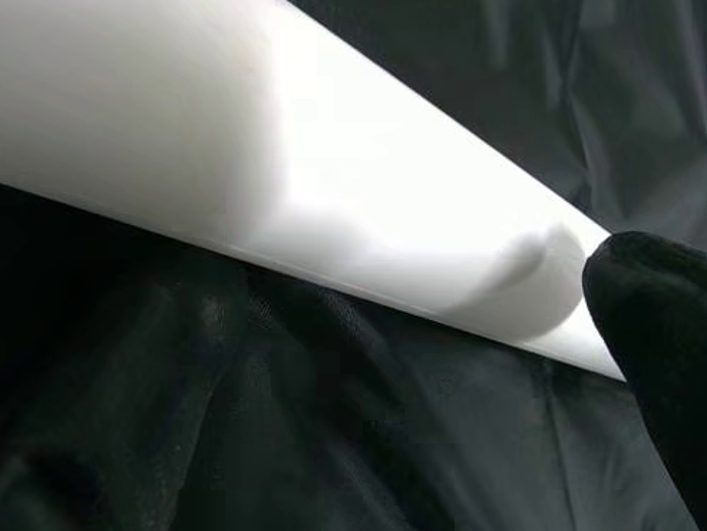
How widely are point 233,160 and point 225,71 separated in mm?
10

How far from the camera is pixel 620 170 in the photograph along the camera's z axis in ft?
0.57

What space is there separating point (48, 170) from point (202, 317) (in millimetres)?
24

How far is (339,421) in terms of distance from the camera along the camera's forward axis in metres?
0.10

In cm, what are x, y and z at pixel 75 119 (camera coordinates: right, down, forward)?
(-2.9, -1.5, 5.9)

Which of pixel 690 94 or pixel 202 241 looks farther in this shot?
pixel 690 94

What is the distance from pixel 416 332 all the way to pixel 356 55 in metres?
0.05

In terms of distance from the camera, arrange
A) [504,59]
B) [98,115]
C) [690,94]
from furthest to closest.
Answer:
1. [690,94]
2. [504,59]
3. [98,115]

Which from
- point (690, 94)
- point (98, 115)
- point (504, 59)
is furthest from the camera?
point (690, 94)

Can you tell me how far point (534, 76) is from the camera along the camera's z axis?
0.484 ft

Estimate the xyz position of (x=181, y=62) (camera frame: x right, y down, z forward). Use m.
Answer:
(-0.018, -0.022, 0.061)

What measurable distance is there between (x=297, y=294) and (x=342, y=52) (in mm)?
41

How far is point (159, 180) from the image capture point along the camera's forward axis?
6.7 centimetres

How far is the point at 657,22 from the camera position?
0.19 meters

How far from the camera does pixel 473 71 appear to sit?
0.13 m

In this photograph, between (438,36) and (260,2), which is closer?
(260,2)

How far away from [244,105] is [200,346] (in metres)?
0.03

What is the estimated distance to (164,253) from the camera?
7.4cm

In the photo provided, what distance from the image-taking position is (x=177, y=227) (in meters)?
0.07

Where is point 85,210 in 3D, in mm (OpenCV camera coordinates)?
(-32, -7, 70)

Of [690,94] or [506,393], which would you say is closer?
[506,393]

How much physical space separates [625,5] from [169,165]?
0.582 feet

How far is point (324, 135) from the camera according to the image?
0.07m
